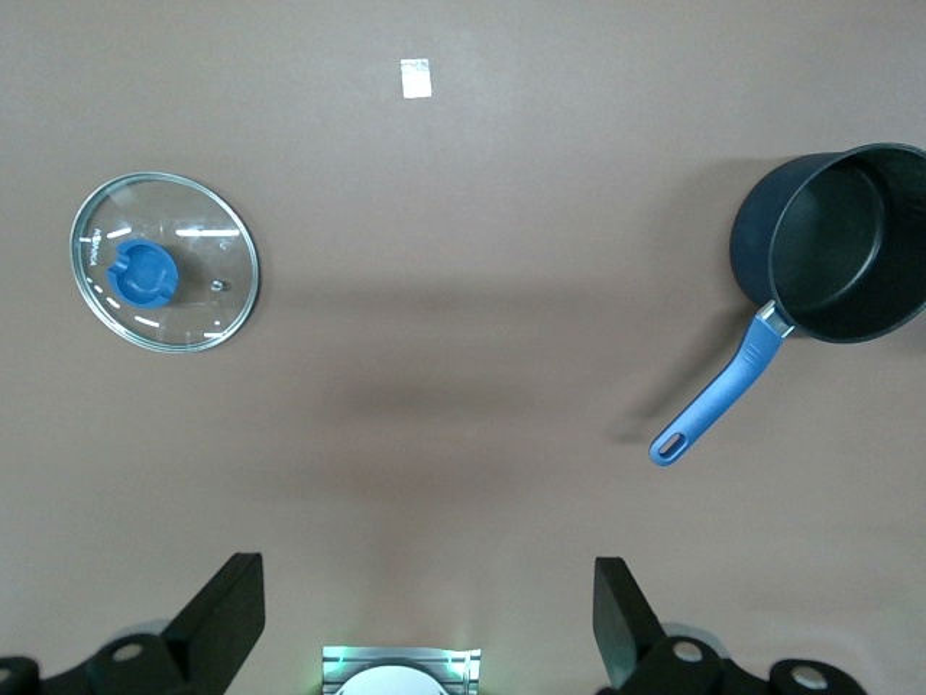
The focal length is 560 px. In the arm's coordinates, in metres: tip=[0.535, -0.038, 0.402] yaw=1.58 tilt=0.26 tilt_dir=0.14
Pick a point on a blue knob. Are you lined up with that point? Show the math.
Blue knob: at (142, 275)
Going straight down, the gripper lands at: (441, 278)
Gap right in the picture ≈ -0.262 m
Gap up in the picture ≈ 0.018 m
Picture right, in the arm's axes = (cos(yaw), sin(yaw)) = (cos(1.58), sin(1.58)) = (-0.009, 1.000)
Picture up, in the arm's axes = (-sin(yaw), cos(yaw)) = (-1.000, -0.009)
Move = gap right × picture right + gap up × picture up = -0.262 × (-0.009, 1.000) + 0.018 × (-1.000, -0.009) = (-0.016, -0.262) m
Goal = tip + move = (0.535, -0.038) + (-0.016, -0.262) = (0.519, -0.300) m
Distance to move = √((-0.016)² + (-0.262)²) = 0.262 m
Lined up (within 0.02 m)? 0.262 ≥ 0.02, so no
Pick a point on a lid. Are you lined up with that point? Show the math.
Lid: at (162, 252)
Going straight down, the gripper lands at: (441, 278)
Gap right in the picture ≈ -0.239 m
Gap up in the picture ≈ 0.038 m
Picture right, in the arm's axes = (cos(yaw), sin(yaw)) = (cos(1.58), sin(1.58)) = (-0.009, 1.000)
Picture up, in the arm's axes = (-sin(yaw), cos(yaw)) = (-1.000, -0.009)
Move = gap right × picture right + gap up × picture up = -0.239 × (-0.009, 1.000) + 0.038 × (-1.000, -0.009) = (-0.036, -0.239) m
Goal = tip + move = (0.535, -0.038) + (-0.036, -0.239) = (0.499, -0.277) m
Distance to move = √((-0.036)² + (-0.239)²) = 0.242 m
Lined up (within 0.02 m)? 0.242 ≥ 0.02, so no
